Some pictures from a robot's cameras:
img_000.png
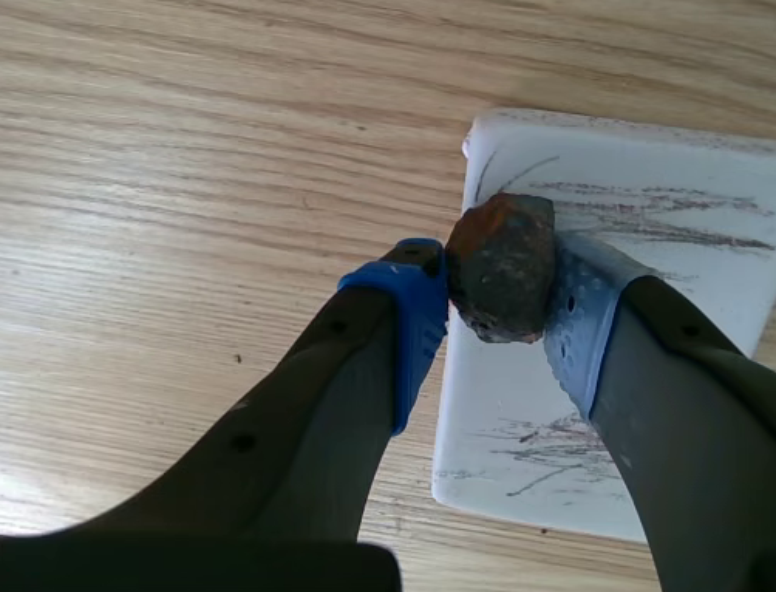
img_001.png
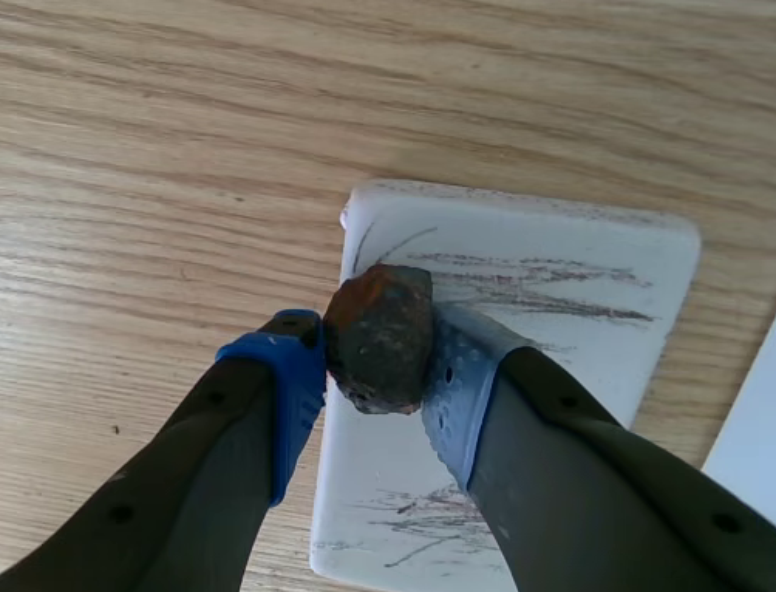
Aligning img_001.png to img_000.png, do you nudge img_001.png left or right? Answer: right
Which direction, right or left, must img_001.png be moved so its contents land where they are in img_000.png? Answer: right
